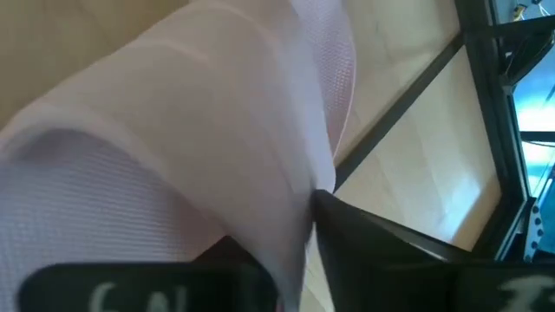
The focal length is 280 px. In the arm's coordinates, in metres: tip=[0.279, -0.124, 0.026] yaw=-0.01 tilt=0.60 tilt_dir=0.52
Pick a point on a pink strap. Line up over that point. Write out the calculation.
Pink strap: pixel (173, 156)
Going straight down, the gripper lands at: (304, 203)
Offset right in the image ≈ -0.047 m
Offset up in the image ≈ 0.020 m
Image right, in the arm's axes = (cos(yaw), sin(yaw)) = (cos(-0.01), sin(-0.01)) = (1.000, -0.010)
Image up, in the arm's axes = (-sin(yaw), cos(yaw)) = (0.010, 1.000)
Move = offset right × image right + offset up × image up = -0.047 × (1.000, -0.010) + 0.020 × (0.010, 1.000) = (-0.047, 0.020) m
New position = tip + move = (0.279, -0.124) + (-0.047, 0.020) = (0.232, -0.104) m
Length of the move = √((-0.047)² + 0.020²) = 0.051 m
Lined up already (within 0.02 m)? 0.051 ≥ 0.02, so no
